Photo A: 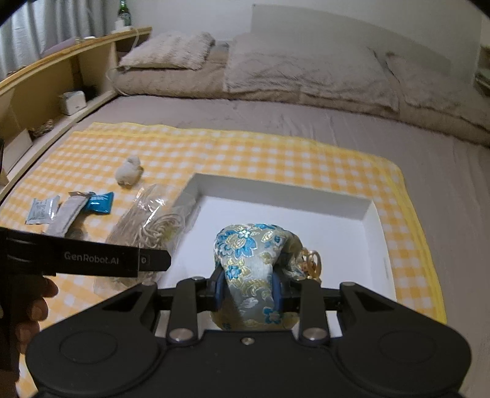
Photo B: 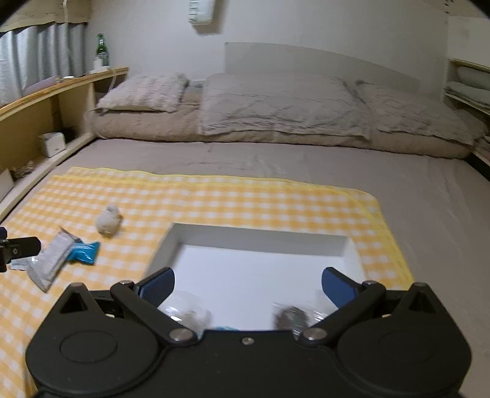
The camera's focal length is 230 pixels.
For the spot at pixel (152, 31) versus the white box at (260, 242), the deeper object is the spot at pixel (152, 31).
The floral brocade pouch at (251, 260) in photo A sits 120 millimetres from the camera.
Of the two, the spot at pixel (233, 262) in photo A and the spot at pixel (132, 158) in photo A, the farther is the spot at pixel (132, 158) in photo A.
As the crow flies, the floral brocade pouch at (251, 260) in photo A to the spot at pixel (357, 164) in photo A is 481 millimetres.
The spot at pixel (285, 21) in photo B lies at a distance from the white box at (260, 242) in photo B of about 1116 millimetres.
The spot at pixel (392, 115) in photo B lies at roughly 809 millimetres from the camera.
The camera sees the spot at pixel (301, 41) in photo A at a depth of 788 millimetres.
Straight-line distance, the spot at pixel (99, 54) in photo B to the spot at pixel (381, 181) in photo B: 1481 millimetres.
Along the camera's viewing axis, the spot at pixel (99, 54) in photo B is 818 millimetres out.
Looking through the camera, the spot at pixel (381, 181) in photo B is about 634 millimetres away.
